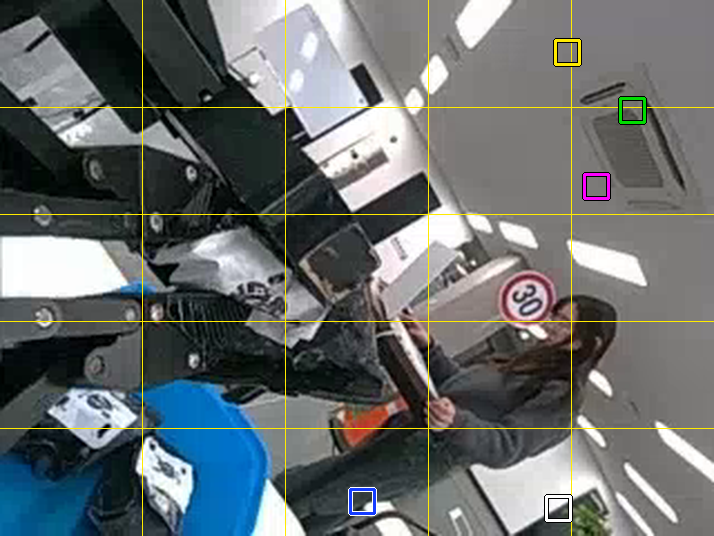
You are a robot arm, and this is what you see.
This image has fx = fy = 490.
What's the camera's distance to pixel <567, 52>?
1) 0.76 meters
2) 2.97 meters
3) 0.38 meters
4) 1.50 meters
2)
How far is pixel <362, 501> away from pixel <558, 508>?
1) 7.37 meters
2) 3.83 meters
1)
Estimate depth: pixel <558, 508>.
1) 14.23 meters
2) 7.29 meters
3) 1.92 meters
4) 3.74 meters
2)
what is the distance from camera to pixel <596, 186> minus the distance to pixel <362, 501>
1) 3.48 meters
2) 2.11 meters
2)
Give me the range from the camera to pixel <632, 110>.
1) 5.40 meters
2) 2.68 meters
2)
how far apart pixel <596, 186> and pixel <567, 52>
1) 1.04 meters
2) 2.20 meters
1)
